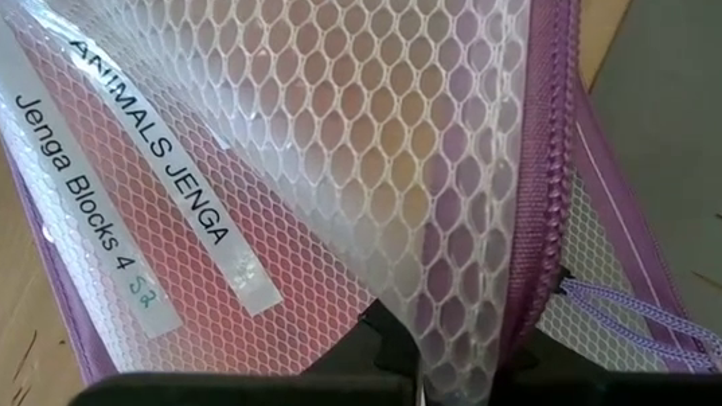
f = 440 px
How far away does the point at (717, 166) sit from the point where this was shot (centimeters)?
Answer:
Looking through the camera, the point at (717, 166) is about 21.4 cm away.
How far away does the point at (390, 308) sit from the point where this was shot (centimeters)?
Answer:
Looking through the camera, the point at (390, 308) is about 7.8 cm away.
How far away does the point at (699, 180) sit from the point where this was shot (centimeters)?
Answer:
Looking through the camera, the point at (699, 180) is about 21.3 cm away.
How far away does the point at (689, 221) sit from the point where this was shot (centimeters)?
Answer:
Looking through the camera, the point at (689, 221) is about 21.3 cm away.
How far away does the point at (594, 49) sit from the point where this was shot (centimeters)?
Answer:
Looking through the camera, the point at (594, 49) is about 20.5 cm away.
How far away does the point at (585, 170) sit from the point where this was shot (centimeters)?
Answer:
Looking through the camera, the point at (585, 170) is about 20.8 cm away.
